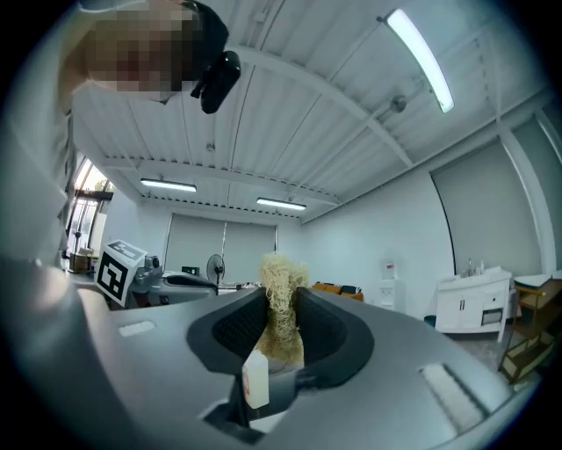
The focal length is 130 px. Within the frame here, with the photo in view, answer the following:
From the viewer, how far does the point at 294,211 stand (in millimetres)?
4329

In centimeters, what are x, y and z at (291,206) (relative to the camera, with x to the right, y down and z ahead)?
(17.9, -36.6, 295.3)

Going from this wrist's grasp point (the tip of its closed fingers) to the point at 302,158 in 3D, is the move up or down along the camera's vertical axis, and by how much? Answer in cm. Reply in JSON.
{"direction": "up", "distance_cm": 110.8}

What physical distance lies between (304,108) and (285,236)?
381.7cm

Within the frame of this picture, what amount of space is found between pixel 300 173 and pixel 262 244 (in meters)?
2.712

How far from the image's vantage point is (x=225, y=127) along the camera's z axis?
143.0 cm

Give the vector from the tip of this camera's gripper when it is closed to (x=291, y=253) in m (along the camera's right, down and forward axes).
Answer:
(0.311, 1.024, 4.370)

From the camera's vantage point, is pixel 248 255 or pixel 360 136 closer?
pixel 360 136

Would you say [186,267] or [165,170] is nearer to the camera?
[165,170]

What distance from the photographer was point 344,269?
3030 millimetres

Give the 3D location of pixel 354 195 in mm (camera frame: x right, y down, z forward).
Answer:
(1651, -622, 2825)

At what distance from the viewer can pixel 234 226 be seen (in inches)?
163.15

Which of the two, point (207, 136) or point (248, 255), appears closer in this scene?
point (207, 136)

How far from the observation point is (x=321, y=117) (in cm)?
132.1

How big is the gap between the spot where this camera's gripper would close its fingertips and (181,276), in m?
0.186

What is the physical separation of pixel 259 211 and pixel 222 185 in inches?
68.62

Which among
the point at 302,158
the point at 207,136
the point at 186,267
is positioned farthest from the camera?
the point at 186,267

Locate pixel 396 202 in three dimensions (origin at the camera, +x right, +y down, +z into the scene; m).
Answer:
(2.179, -0.380, 2.074)

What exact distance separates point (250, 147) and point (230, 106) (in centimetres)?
67.4

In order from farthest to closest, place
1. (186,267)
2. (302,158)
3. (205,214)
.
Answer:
(205,214) > (186,267) > (302,158)

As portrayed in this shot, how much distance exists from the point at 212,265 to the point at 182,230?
1509 millimetres

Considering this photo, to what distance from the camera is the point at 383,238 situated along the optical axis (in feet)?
7.422

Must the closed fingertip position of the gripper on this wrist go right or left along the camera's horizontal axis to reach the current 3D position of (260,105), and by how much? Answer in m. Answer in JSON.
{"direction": "left", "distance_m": 0.248}

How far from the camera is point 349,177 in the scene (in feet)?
8.201

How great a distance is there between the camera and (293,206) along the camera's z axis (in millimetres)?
3004

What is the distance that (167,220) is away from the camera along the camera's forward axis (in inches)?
130.74

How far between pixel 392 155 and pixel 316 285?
369.5 cm
